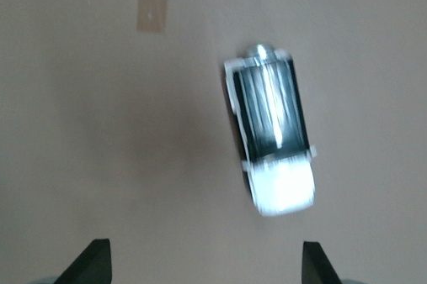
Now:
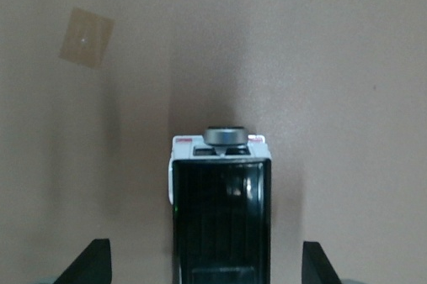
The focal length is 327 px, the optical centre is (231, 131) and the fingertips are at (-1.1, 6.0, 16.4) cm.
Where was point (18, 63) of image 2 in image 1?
[110, 40]
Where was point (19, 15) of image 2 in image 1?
[104, 7]
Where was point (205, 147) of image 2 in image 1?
[248, 59]
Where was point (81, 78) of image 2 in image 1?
[152, 42]
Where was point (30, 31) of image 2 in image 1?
[114, 16]
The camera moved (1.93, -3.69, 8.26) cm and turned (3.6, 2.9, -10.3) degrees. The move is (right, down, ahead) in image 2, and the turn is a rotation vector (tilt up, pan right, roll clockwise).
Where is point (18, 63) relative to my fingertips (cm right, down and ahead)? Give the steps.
In image 1: (110, 40)
Lens distortion: small
Corrected for the turn = (110, 40) rotated by (-3.6, -2.9, 10.3) degrees = (110, 39)
Disparity in x = 110 - 18 = 92 px
Pixels from centre = 110 - 231 = -121 px
Depth = (focal length * move right - pixels from centre * move ahead) / disparity = (327 * 1.93 - (-121) * 8.26) / 92 = (631.11 - (-999.46)) / 92 = 1630.57 / 92 = 17.7 cm
Right of the camera = (x - centre x) * depth / focal length = (18 - 231) * 17.7 / 327 = -11.5 cm
Down from the camera = (y - centre y) * depth / focal length = (63 - 131) * 17.7 / 327 = -3.7 cm
Offset = (right, down, depth) - fingertips = (-11.5, -3.7, 17.7) - (-1.1, 6.0, 16.4) = (-10.4, -9.7, 1.3) cm
If I closed now, would that point be between the fingertips? no
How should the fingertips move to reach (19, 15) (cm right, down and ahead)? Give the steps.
In image 1: (104, 7)
Lens distortion: small
Corrected for the turn = (104, 7) rotated by (-3.6, -2.9, 10.3) degrees = (110, 6)
Disparity in x = 110 - 19 = 91 px
Pixels from centre = 110 - 231 = -121 px
Depth = (focal length * move right - pixels from centre * move ahead) / disparity = (327 * 1.93 - (-121) * 8.26) / 91 = (631.11 - (-999.46)) / 91 = 1630.57 / 91 = 17.9 cm
Right of the camera ~ -11.7 cm
Down from the camera ~ -6.5 cm
Offset = (right, down, depth) - fingertips = (-11.7, -6.5, 17.9) - (-1.1, 6.0, 16.4) = (-10.6, -12.5, 1.5) cm
If I closed now, would that point be between the fingertips? no
